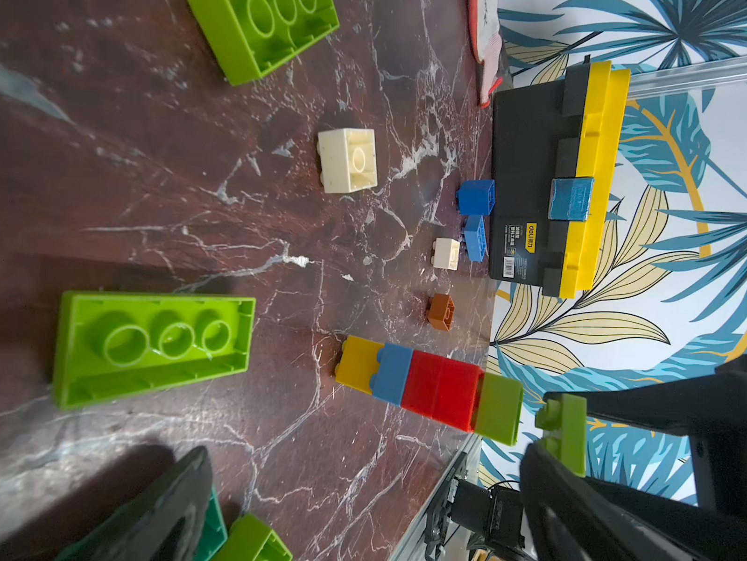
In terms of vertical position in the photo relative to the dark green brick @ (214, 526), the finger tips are further up.
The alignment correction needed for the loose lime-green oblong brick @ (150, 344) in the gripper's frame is 7.7 cm to the left and 1.8 cm up.
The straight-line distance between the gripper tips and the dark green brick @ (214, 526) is 8.4 cm.
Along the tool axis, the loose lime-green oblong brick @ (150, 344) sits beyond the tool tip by 2.8 cm.
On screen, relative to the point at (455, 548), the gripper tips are higher.
